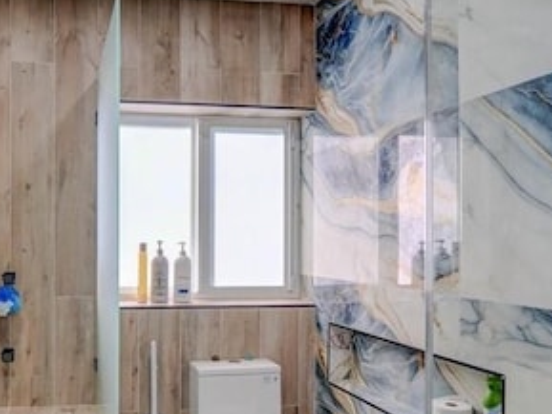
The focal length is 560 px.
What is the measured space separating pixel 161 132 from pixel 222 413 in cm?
141

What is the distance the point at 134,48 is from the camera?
2631 mm

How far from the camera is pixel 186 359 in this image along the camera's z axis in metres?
2.63

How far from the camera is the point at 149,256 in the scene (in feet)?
9.01

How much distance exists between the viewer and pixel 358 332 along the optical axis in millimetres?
2496

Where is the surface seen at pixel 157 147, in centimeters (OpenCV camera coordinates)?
(-62, -30, 285)

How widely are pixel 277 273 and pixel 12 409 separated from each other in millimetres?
1477

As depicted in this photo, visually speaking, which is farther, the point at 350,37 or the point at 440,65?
the point at 350,37

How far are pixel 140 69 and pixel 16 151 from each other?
27.6 inches

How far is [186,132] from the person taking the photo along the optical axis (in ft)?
9.55

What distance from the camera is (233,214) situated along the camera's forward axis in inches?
116

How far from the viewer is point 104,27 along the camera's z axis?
8.55 feet

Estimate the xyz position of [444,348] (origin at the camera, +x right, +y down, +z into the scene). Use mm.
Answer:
(446, 397, 1687)

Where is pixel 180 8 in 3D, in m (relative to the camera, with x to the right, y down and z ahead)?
(-0.47, -0.95, 2.73)

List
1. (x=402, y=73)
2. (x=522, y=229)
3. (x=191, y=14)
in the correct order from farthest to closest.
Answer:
(x=191, y=14) → (x=402, y=73) → (x=522, y=229)

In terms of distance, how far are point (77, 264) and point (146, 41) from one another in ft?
3.63

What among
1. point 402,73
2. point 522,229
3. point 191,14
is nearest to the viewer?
point 522,229

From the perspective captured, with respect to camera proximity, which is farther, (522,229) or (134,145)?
(134,145)

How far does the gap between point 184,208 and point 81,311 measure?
75cm

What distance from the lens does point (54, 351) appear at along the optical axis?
7.93 ft

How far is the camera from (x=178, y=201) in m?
2.87

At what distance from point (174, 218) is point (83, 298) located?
0.64m

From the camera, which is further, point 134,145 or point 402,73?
point 134,145
